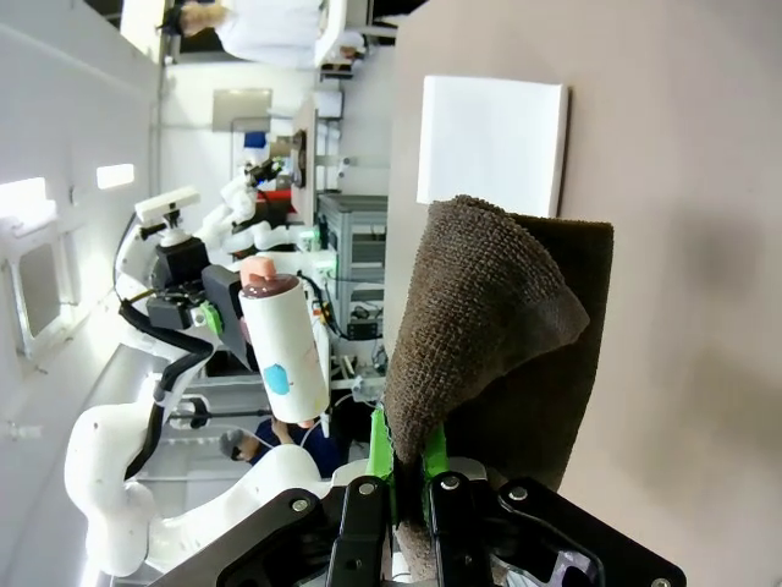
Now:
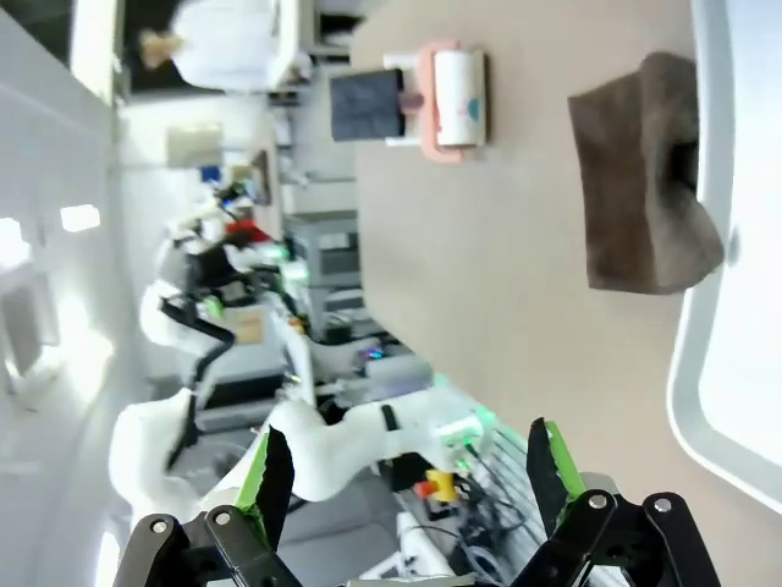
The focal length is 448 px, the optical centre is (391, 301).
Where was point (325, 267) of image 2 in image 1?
[355, 257]
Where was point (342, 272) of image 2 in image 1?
[372, 262]
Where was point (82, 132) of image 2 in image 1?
[124, 89]
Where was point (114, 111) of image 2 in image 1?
[162, 69]
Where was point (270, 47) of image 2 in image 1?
[318, 23]
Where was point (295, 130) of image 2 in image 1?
[345, 103]
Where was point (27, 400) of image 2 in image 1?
[38, 361]
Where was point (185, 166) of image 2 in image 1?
[229, 130]
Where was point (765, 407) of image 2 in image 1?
out of view
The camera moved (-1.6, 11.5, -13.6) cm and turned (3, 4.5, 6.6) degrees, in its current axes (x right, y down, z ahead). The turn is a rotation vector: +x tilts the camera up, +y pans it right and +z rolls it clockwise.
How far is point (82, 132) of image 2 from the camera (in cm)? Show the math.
Match in image 1: (124, 89)
Lens distortion: too large to triangulate
Depth by eye ~ 368.9 cm
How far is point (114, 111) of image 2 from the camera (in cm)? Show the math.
Match in image 1: (162, 69)
Lens distortion: too large to triangulate
Depth by eye ~ 475.6 cm
